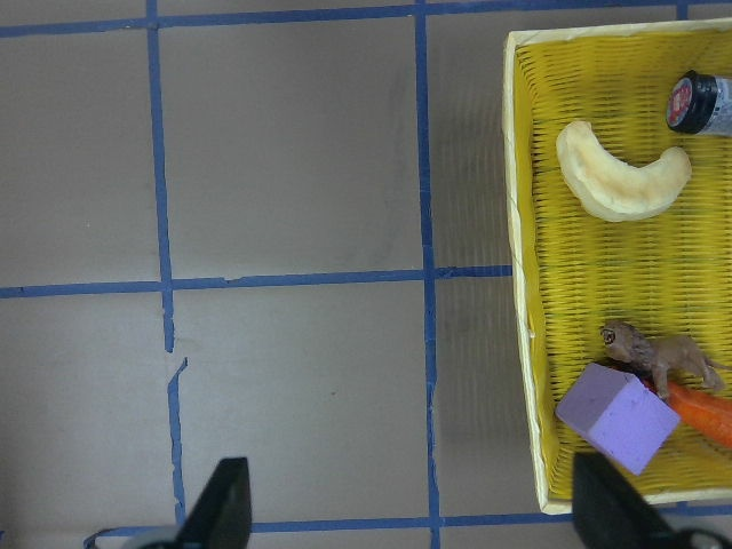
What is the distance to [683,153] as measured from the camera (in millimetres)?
455

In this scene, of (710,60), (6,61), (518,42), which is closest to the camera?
(518,42)

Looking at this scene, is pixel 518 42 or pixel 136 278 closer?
pixel 518 42

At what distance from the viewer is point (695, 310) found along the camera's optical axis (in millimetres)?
480

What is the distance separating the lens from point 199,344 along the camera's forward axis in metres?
0.496

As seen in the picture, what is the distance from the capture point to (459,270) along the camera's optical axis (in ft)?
1.598

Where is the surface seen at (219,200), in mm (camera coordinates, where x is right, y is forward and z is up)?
(-136, 485, 69)

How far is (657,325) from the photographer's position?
1.575 ft

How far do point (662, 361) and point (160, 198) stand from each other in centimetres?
46.2

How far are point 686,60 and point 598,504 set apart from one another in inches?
17.69

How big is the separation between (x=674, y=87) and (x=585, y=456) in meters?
0.445

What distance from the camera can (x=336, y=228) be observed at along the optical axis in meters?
0.485

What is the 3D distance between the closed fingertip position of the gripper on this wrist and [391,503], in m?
0.378

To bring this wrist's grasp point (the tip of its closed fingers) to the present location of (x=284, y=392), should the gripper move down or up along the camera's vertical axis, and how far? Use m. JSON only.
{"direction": "down", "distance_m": 0.052}

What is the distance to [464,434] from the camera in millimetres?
498

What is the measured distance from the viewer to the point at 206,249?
0.489 m

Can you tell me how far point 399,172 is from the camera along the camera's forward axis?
0.481 metres

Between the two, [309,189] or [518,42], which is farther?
[309,189]

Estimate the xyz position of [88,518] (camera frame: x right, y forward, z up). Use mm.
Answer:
(-269, 511, -234)

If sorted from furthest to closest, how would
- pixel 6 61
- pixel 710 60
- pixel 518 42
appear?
1. pixel 6 61
2. pixel 710 60
3. pixel 518 42

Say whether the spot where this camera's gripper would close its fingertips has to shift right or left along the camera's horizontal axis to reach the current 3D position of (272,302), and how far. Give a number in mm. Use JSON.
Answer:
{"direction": "left", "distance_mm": 100}

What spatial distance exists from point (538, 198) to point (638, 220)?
92 millimetres

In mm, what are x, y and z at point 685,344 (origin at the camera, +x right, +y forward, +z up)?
(276, 459, -60)

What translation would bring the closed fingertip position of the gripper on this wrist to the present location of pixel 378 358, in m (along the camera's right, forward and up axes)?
(-0.002, 0.334, -0.019)

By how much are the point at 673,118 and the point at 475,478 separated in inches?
14.44

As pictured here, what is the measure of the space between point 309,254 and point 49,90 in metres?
0.278

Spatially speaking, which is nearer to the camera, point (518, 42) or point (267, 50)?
point (518, 42)
